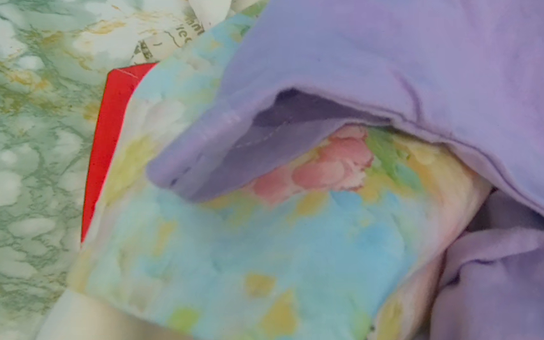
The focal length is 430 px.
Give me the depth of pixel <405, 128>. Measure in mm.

112

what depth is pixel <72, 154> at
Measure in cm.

31.2

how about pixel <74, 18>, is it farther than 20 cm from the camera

yes

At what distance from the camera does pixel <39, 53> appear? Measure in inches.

12.8

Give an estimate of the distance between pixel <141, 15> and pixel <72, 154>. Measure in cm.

11.8

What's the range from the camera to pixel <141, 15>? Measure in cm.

35.2

